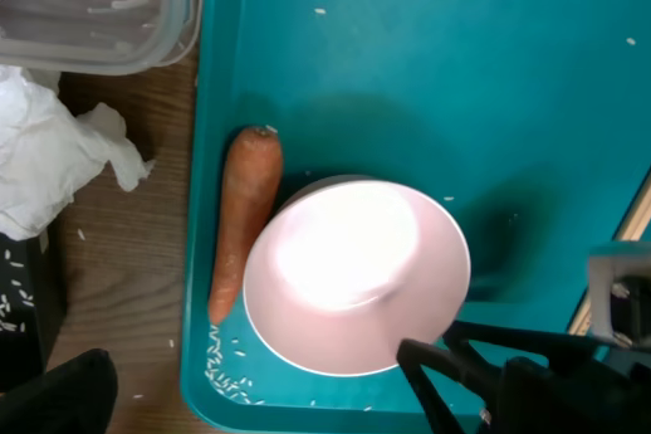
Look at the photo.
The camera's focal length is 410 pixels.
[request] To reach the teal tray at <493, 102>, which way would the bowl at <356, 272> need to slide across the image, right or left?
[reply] Right
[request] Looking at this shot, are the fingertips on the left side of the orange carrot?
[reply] No
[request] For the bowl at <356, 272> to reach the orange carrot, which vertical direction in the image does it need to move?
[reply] Up
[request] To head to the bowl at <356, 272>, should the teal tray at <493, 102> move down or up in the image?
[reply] Down
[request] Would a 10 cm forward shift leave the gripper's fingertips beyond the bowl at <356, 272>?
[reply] No
